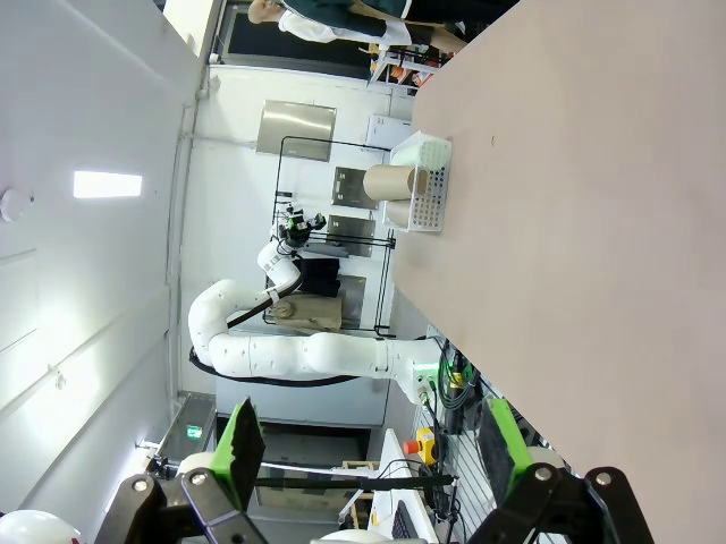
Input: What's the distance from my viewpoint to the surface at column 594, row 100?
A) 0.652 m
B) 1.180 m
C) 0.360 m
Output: C
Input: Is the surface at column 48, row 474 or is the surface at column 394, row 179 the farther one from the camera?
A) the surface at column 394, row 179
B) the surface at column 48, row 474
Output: B
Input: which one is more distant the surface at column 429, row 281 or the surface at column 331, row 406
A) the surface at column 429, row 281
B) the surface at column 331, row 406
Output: B
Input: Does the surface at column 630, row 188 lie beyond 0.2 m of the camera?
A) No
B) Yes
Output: B
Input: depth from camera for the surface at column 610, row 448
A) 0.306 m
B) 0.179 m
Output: A
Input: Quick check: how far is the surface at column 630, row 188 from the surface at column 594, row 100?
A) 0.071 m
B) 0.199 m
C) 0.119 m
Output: C
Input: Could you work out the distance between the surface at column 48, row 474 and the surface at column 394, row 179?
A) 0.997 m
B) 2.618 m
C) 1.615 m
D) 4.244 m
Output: B
